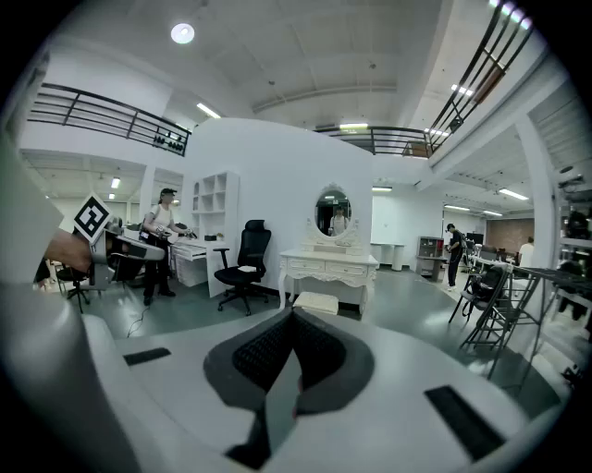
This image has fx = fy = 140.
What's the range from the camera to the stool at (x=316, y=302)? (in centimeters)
Somewhere near 111.6 centimeters.
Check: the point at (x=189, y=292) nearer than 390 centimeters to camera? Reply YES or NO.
YES
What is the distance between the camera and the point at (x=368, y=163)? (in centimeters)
About 146.5 centimeters.
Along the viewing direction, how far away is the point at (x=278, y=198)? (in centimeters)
Estimated at 187.4 centimeters.
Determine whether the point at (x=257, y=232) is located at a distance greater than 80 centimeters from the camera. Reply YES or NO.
YES
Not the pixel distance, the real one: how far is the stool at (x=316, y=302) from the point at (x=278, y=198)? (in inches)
Around 55.2 inches.
